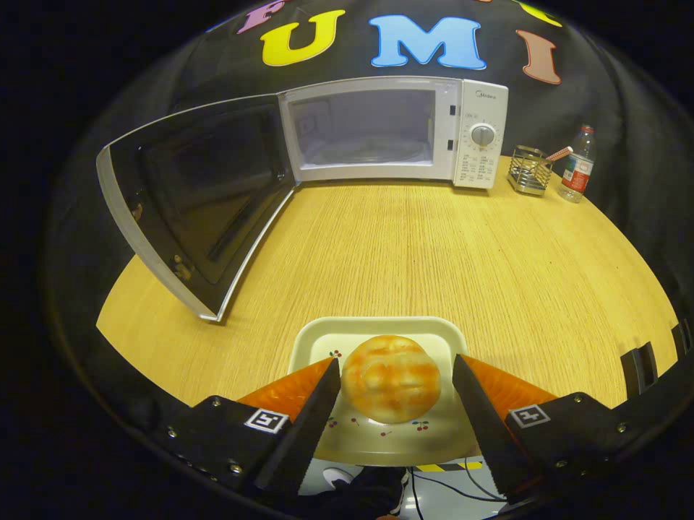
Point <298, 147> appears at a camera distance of 40.6 centimeters.
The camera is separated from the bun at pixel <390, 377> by 12.5 centimeters.
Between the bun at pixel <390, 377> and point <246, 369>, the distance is 15.7 centimeters.
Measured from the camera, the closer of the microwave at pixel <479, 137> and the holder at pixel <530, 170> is the microwave.
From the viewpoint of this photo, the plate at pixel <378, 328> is 19.8 centimeters away.
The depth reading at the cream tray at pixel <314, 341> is 20.5 centimeters.
